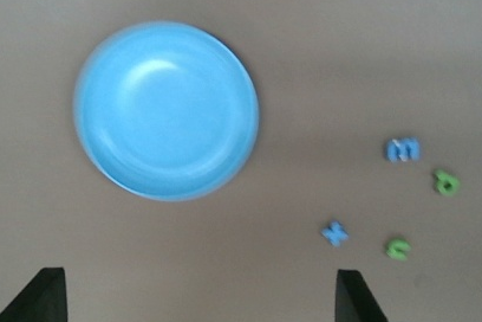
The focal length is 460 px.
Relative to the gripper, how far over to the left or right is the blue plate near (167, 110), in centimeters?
left by 6.2

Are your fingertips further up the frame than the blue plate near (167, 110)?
no

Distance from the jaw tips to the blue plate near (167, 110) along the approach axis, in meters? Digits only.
0.371

